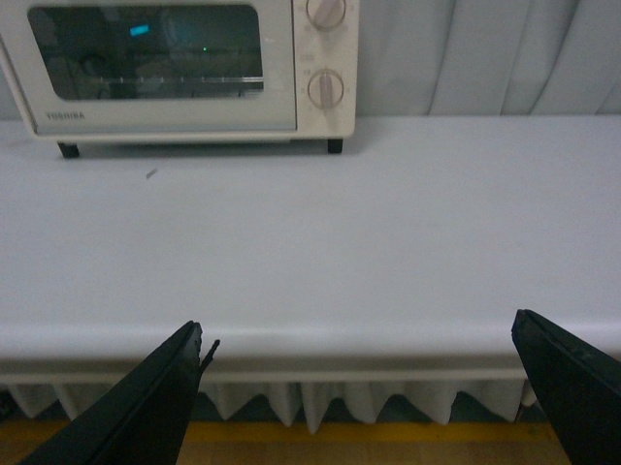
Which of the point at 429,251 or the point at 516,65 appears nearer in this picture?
the point at 429,251

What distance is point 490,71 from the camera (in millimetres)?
598

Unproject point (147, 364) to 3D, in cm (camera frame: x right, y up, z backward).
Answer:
(-3.4, -2.7, -8.1)

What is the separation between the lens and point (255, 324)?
0.873 ft

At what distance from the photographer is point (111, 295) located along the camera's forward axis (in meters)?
0.293

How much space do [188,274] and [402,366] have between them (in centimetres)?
17.9

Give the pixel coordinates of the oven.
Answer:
(185, 68)

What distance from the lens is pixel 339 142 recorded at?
513 millimetres

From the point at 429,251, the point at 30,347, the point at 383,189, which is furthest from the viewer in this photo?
the point at 383,189

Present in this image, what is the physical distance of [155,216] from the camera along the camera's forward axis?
38.7cm

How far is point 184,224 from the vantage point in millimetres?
371

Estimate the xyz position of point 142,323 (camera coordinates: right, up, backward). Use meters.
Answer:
(-0.117, -0.059, -0.266)

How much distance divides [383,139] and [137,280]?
0.431 metres

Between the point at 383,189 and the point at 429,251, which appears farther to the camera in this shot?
the point at 383,189

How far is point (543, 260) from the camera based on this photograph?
0.327 m

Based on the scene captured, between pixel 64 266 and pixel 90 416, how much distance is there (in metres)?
0.310

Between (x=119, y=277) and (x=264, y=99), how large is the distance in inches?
10.24

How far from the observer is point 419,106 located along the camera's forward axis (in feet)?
2.054
